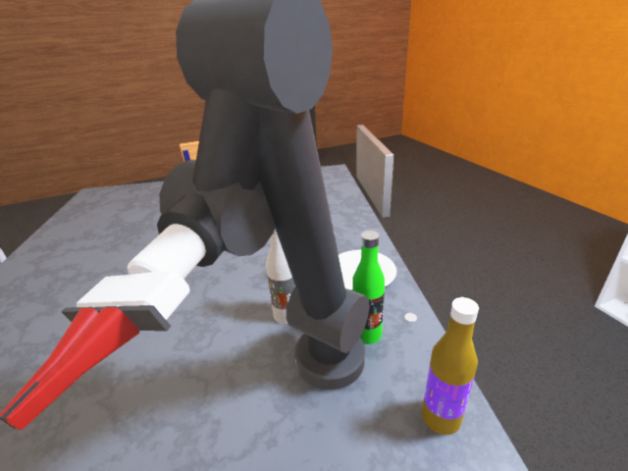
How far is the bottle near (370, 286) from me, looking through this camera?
~24.9 inches
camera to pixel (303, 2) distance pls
~11.6 inches
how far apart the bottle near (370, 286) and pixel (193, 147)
~58.0 inches
